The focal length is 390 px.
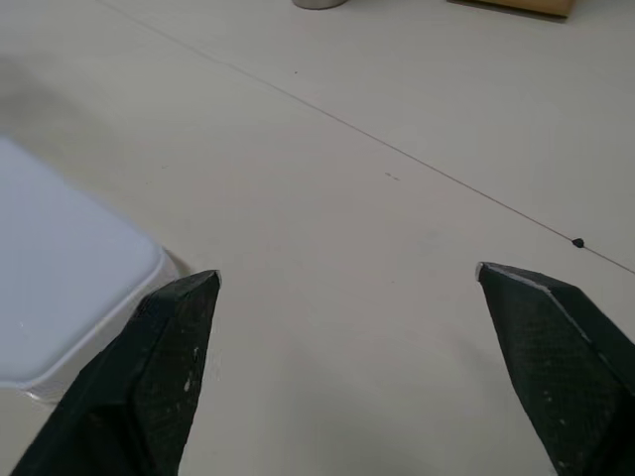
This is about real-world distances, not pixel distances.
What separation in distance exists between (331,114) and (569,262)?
0.192 metres

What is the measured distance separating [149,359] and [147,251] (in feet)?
0.418

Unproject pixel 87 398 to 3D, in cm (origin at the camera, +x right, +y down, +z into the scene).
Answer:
(-3.3, 2.4, 5.7)

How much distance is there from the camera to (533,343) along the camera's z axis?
0.254 ft

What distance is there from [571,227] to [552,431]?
17.2 centimetres

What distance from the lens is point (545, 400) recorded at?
7.3 cm

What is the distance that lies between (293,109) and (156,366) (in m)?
0.281

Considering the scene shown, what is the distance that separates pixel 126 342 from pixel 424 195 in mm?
202

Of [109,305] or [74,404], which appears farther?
[109,305]

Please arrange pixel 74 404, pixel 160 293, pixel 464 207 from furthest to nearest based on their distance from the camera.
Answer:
pixel 464 207, pixel 160 293, pixel 74 404

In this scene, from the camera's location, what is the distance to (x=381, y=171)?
255 mm

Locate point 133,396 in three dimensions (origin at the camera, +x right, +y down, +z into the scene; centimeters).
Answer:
(-2.6, 2.3, 5.7)

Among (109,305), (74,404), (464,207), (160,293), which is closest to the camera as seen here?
(74,404)

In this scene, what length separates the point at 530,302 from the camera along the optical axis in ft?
0.257

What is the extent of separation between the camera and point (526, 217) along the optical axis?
0.216 m

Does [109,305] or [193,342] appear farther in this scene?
[109,305]

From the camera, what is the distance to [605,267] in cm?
19.1

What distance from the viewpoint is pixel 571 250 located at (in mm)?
199

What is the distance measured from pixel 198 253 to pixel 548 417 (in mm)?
175

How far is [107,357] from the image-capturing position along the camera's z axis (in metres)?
0.062

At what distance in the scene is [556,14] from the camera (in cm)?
37.8

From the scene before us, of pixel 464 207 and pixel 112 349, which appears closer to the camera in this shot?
pixel 112 349

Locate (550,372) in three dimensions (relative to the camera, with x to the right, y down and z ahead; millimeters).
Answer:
(44, 25, 72)
